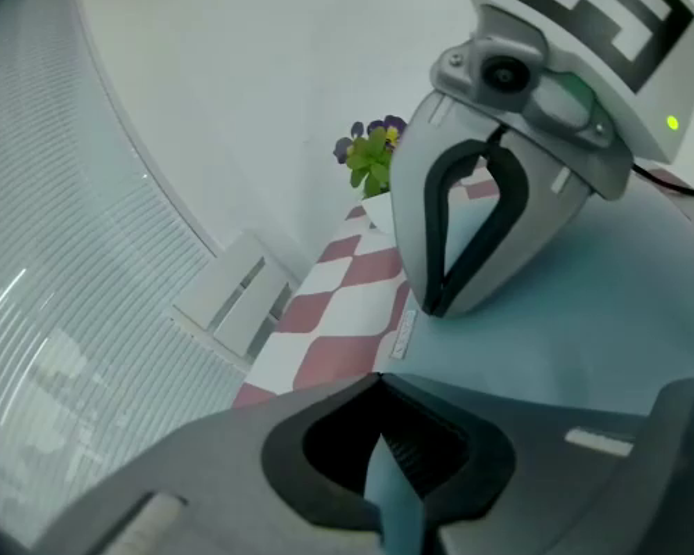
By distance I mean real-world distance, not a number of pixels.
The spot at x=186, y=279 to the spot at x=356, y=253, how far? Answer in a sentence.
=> distance from the spot at x=186, y=279 to the spot at x=356, y=253 is roughly 514 mm
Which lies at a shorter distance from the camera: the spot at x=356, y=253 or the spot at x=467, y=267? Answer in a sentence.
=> Of the spot at x=356, y=253 and the spot at x=467, y=267, the one in front from the camera's view is the spot at x=467, y=267.
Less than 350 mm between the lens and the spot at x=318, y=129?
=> no
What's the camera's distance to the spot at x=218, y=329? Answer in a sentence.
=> The camera is separated from the spot at x=218, y=329 by 525 mm.
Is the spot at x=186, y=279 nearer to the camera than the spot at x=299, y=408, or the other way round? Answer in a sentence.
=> From the camera's viewpoint, the closer of the spot at x=299, y=408 and the spot at x=186, y=279 is the spot at x=299, y=408.
